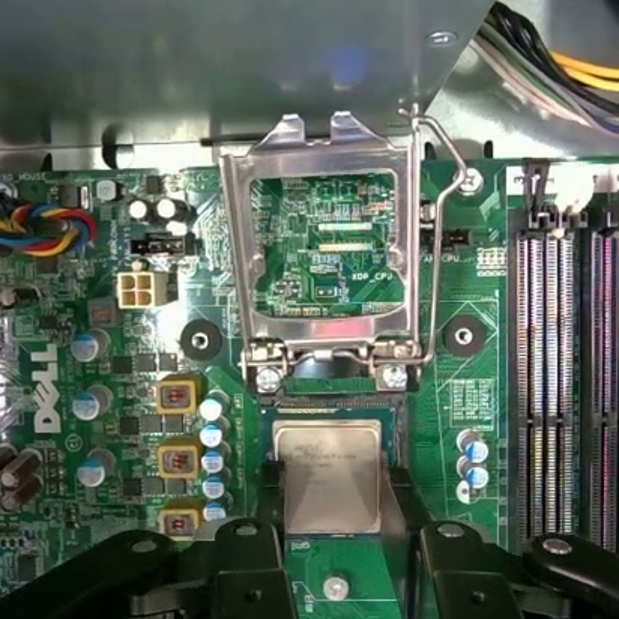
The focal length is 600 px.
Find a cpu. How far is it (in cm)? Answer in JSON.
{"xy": [328, 472], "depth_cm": 16.7}
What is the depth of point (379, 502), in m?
0.16
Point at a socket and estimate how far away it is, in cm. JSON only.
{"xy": [331, 403], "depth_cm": 16.9}
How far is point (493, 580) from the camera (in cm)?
8.9
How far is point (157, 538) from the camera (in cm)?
10.9
